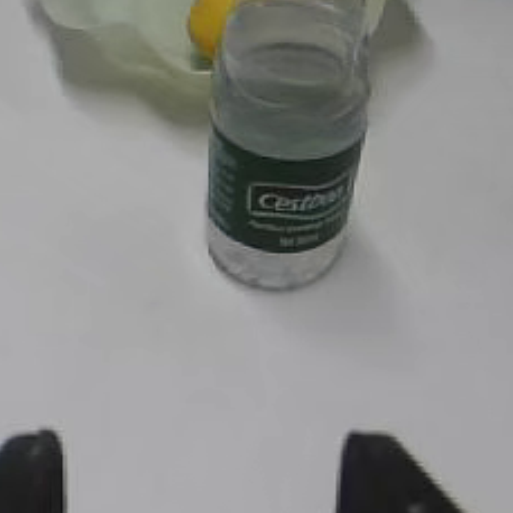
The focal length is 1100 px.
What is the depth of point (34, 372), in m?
0.429
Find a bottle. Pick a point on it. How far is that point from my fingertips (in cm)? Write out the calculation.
Where the fingertips would meet: pixel (194, 508), depth ≈ 12.0 cm
Bottle: pixel (290, 68), depth ≈ 38.4 cm
Forward = object depth - fingertip depth = 38.4 - 12.0 = 26.4 cm
Right of the fingertips ≈ 3.8 cm
Down from the fingertips ≈ -8.4 cm
Straight-line distance = √(forward² + right² + down²) = √(26.4² + 3.8² + (-8.4)²) = 28.0 cm
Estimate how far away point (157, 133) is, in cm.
52.7
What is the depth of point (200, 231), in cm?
48.4
